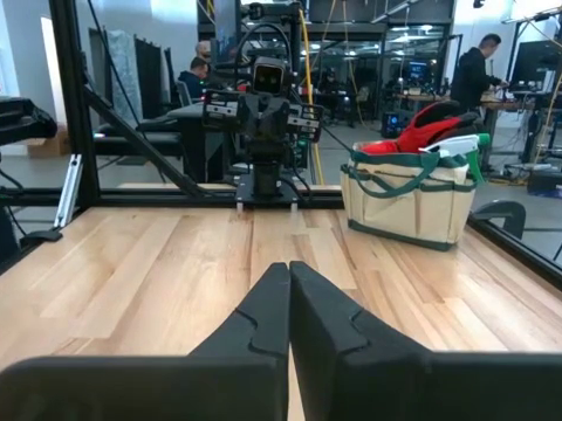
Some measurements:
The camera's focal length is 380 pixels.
Which is farther away in this picture, pixel (149, 132) or the green spray bottle at (463, 146)?
Pixel (149, 132).
What's the range from the camera to pixel (125, 332)?
Roughly 37.7 cm.
whats closer to the camera pixel (158, 46) or pixel (28, 252)
Pixel (28, 252).
If you stretched a string from the green spray bottle at (463, 146) straight to pixel (125, 332), how long would it be?
Roughly 52.0 cm.
From the camera, how far is pixel (308, 199)?
Roughly 77.9 cm.
Camera-wise, pixel (319, 305) or pixel (256, 260), which is closer?
Pixel (319, 305).
Checking: how far is pixel (256, 260) from pixel (158, 46)?
Roughly 574.7 cm.
